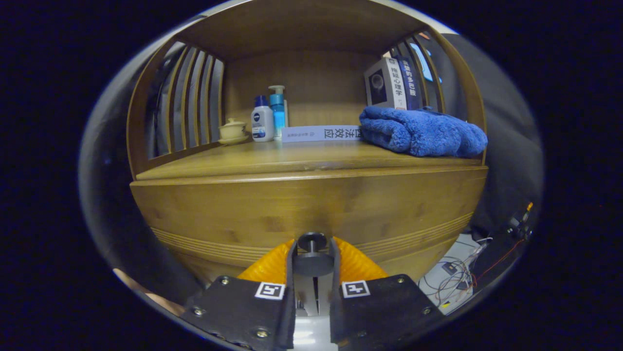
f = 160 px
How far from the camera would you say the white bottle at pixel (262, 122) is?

35.3 centimetres from the camera.

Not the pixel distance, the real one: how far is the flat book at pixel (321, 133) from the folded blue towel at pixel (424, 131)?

I get 21.0 centimetres.

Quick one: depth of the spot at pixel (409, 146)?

Looks like 14.8 centimetres.

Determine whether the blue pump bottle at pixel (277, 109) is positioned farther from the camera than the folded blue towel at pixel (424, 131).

Yes.

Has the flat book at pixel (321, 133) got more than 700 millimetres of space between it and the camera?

No.

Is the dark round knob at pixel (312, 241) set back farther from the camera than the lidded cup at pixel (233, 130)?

No.

